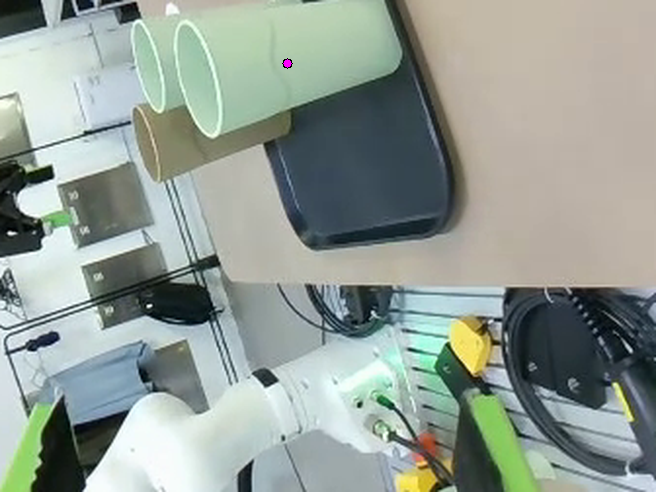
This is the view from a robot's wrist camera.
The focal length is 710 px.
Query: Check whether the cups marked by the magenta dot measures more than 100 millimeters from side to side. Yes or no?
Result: no
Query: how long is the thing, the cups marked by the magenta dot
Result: 168 millimeters
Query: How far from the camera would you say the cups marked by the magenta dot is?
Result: 485 millimeters
